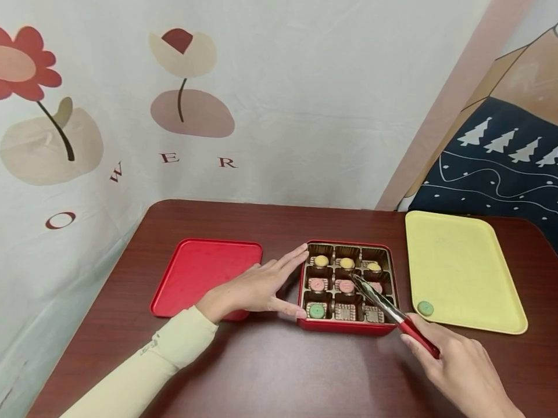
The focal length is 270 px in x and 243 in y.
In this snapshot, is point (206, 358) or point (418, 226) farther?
point (418, 226)

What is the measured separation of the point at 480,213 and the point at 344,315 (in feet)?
1.657

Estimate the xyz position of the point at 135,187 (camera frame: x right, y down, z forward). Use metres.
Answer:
(-0.306, -0.051, 0.638)

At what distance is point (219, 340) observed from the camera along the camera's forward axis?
0.510 metres

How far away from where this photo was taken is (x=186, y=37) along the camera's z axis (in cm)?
42.0

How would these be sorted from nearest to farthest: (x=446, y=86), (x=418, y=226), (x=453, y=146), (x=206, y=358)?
(x=446, y=86), (x=206, y=358), (x=453, y=146), (x=418, y=226)

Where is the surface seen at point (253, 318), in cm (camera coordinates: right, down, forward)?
(-4.7, 23.1, 52.9)

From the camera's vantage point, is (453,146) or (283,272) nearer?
(283,272)

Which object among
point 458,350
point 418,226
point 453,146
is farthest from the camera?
point 418,226

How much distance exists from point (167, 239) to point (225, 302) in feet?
0.947

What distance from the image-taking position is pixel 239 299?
1.429ft

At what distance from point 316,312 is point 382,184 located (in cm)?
34.6

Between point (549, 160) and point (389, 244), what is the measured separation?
39.2 cm

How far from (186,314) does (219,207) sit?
14.06 inches

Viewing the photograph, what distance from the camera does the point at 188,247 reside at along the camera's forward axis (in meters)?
0.632

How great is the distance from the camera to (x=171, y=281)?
0.577 metres

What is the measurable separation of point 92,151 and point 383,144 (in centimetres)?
51.2

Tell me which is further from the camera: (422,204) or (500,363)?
(422,204)

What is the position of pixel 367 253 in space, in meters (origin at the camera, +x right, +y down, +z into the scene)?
(0.196, 0.110, 0.591)

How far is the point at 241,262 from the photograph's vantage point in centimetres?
60.6

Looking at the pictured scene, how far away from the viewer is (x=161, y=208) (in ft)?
2.348

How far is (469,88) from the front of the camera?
1.350 feet

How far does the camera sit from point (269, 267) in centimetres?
50.9
